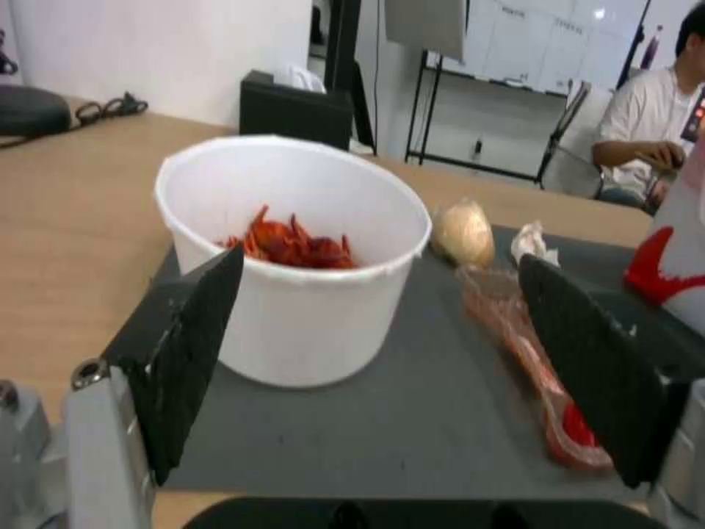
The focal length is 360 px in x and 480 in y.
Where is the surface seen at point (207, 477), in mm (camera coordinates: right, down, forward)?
(-87, 96, 214)

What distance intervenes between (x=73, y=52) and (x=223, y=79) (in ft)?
0.923

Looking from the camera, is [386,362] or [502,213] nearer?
[386,362]

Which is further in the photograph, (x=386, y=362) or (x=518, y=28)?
(x=518, y=28)

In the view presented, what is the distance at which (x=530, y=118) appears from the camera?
3156 mm

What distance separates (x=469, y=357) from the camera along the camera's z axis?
13.53 inches

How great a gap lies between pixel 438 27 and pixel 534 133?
1.956 m

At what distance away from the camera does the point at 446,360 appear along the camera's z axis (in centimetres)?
33.4

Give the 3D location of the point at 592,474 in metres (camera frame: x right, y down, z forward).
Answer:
(0.183, 0.119, 0.269)

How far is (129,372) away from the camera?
0.074 meters

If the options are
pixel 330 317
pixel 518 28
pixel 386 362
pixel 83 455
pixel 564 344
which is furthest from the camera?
pixel 518 28

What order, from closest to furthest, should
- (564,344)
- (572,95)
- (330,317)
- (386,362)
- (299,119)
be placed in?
(564,344) → (330,317) → (386,362) → (299,119) → (572,95)

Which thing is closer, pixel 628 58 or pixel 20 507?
pixel 20 507

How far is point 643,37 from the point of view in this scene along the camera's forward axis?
2.941 metres

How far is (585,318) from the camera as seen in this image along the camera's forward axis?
0.087 meters

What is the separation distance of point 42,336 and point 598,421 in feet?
1.128

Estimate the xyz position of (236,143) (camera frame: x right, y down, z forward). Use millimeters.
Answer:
(-117, -93, 361)

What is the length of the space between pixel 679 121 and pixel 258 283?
7.795 ft

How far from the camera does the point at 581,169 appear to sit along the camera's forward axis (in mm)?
2025

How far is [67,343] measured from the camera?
0.264m

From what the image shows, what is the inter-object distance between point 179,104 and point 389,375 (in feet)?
2.173

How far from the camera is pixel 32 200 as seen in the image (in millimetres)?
393
